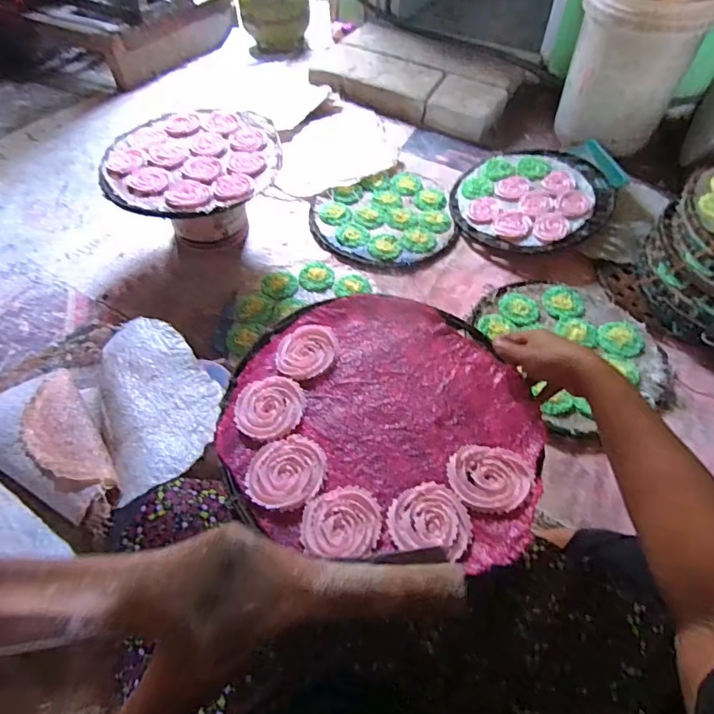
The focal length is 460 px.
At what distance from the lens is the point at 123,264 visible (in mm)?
1064

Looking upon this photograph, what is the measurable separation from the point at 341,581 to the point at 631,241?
1.094 metres

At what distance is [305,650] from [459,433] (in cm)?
28.9

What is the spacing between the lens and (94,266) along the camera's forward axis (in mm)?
1062

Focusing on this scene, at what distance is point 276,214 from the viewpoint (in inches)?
45.95

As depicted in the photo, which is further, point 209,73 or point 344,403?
point 209,73

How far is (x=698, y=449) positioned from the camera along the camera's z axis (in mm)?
765

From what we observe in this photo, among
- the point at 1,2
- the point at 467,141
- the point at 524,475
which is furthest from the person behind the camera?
the point at 1,2

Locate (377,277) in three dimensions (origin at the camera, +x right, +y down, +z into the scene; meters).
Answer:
(0.046, -0.180, 1.041)

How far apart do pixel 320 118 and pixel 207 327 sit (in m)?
0.827

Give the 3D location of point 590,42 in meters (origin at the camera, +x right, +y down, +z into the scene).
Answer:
(0.608, -0.820, 1.194)

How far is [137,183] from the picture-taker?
904mm

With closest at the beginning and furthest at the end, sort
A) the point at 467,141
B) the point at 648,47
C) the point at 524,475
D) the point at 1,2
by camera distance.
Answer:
the point at 524,475
the point at 648,47
the point at 467,141
the point at 1,2

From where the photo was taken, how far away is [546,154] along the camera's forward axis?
4.054 ft

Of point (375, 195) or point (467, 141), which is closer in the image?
point (375, 195)

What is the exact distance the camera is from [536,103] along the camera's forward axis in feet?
4.868

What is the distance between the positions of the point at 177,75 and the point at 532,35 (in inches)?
53.32

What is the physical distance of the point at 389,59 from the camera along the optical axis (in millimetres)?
1558

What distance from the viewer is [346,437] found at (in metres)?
0.524

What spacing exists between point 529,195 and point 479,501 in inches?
35.33

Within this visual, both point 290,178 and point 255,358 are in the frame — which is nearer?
point 255,358

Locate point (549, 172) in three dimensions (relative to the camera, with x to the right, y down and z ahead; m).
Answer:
(0.488, -0.468, 1.160)

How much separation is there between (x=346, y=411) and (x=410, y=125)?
119.1 cm
